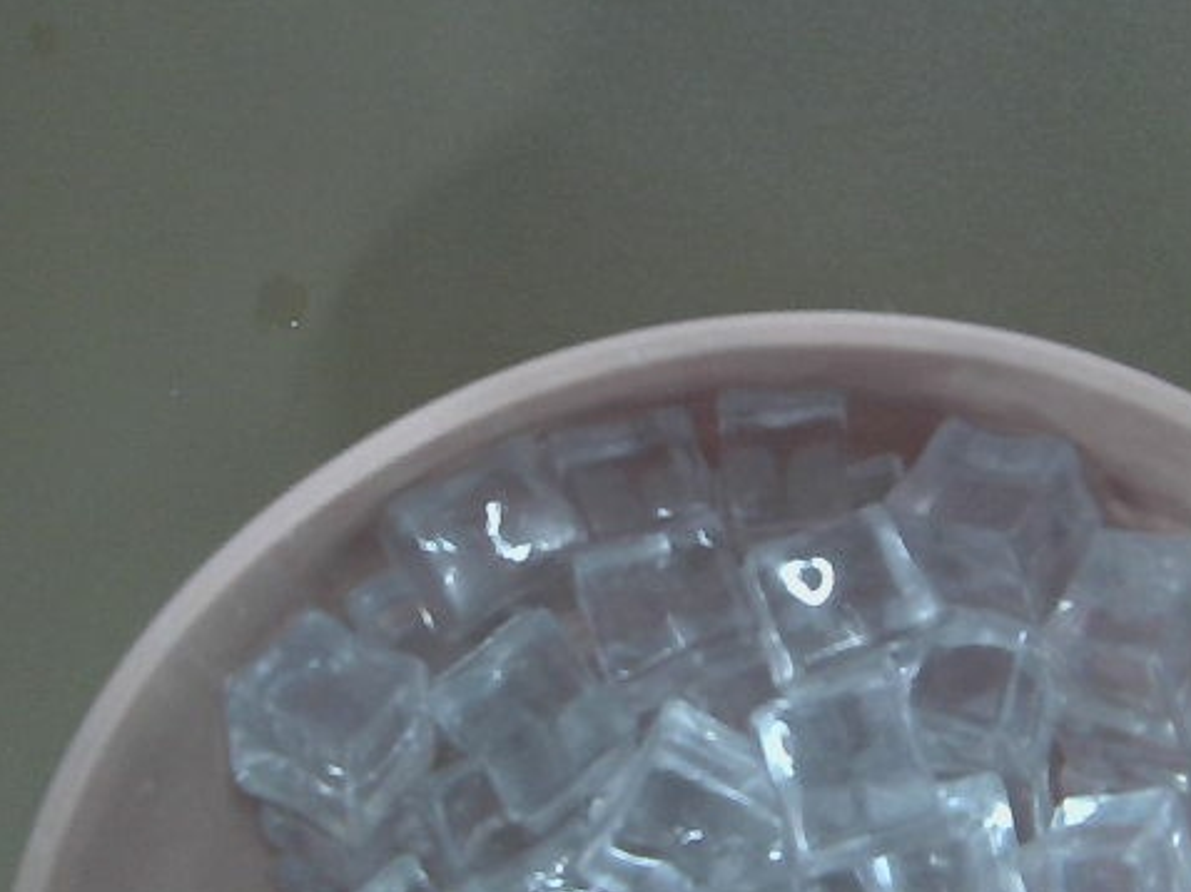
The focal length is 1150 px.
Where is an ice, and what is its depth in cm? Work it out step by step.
Location: (327, 716)
Opposite edges: (235, 674), (422, 774)
Apparent span = √((422 - 235)² + (774 - 674)²) = 212 px
Actual span ≈ 3.1 cm
Depth = focal length × actual span / apparent span = 1150 × 3.1 / 212 = 16.8 cm
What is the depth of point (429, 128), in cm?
22.1
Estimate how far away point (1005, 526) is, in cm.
17.6
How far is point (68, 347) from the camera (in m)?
0.226
